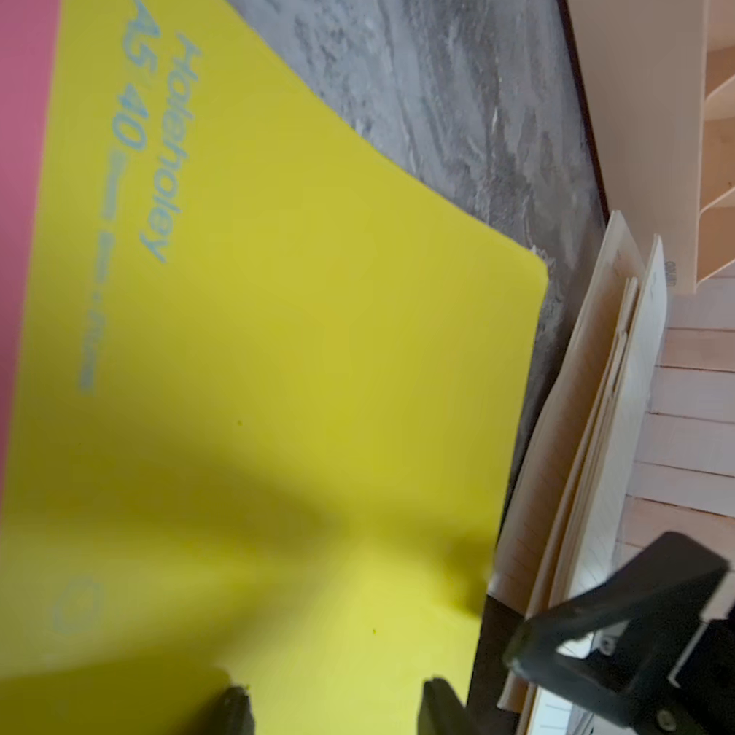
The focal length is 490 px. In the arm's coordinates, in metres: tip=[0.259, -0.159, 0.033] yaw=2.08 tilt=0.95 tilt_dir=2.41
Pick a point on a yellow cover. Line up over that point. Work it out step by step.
Yellow cover: at (278, 321)
Where the gripper would land: (274, 665)
Error right in the image ≈ 0.004 m
Error up in the image ≈ 0.067 m
Image right, in the arm's axes = (cos(yaw), sin(yaw)) = (cos(2.08), sin(2.08)) = (-0.487, 0.873)
Image up, in the arm's axes = (-sin(yaw), cos(yaw)) = (-0.873, -0.487)
Move = error right × image right + error up × image up = 0.004 × (-0.487, 0.873) + 0.067 × (-0.873, -0.487) = (-0.060, -0.029) m
New position = tip + move = (0.259, -0.159) + (-0.060, -0.029) = (0.199, -0.188) m
Length of the move = √((-0.060)² + (-0.029)²) = 0.067 m
Lined up already (within 0.02 m)? 0.067 ≥ 0.02, so no
